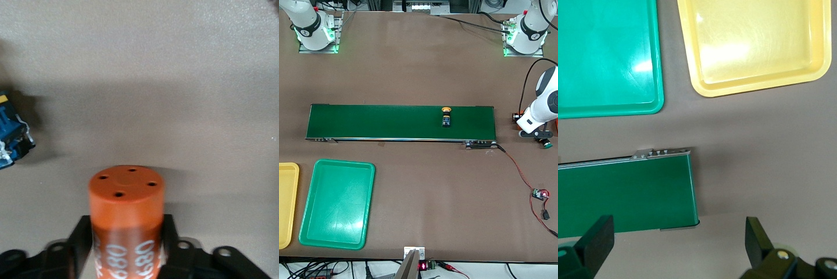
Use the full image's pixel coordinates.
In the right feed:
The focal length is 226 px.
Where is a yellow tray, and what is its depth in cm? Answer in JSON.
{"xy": [759, 41], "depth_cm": 43.5}
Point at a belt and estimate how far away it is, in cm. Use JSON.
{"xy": [602, 198], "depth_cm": 44.4}
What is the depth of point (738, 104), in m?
0.466
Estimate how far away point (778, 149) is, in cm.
48.7
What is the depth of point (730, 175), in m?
0.503
